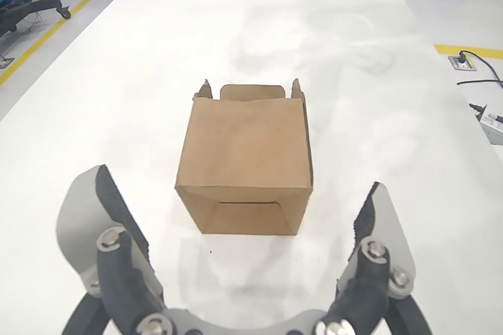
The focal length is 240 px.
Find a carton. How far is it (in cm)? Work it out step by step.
Pixel: (247, 154)
Edge pixels: (180, 157), (311, 157)
Span in pixels = 311 − 180 = 131 px
Physical span ≈ 7.7 cm
Distance = focal length × physical span ÷ span in pixels = 240 × 7.7 ÷ 131 = 14.1 cm
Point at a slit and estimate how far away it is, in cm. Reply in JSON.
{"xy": [248, 202], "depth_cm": 15.1}
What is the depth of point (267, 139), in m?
0.148
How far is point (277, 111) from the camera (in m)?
0.163
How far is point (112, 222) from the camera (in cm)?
8.1
